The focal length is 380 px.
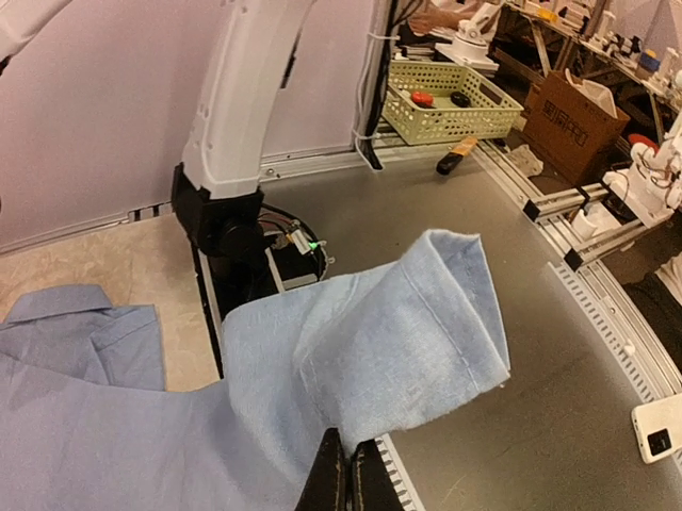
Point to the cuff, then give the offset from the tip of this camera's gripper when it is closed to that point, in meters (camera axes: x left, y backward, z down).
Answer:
(453,319), offset (-0.024, 0.012, -0.036)

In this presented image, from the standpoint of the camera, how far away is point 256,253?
357 mm

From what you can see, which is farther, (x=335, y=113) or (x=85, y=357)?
(x=335, y=113)

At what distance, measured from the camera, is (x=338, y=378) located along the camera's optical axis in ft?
0.292

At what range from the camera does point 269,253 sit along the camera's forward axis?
461 millimetres

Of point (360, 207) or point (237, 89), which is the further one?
point (360, 207)

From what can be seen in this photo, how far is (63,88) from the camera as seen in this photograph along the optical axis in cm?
35.3

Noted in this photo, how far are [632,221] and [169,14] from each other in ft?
2.803

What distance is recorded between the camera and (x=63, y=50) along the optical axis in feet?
1.047

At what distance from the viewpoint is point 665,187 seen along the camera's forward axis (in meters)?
0.533

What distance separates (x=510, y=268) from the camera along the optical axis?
493mm

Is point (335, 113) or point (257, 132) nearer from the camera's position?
point (257, 132)

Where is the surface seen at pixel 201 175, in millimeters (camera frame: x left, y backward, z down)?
(116, -292, -67)

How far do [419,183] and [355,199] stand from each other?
0.119 m

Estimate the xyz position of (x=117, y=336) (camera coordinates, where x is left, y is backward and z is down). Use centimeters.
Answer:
(23.9, -34.7, 8.6)

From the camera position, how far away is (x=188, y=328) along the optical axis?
38.2 cm

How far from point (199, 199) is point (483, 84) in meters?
0.755

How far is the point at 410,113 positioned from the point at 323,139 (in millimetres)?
164
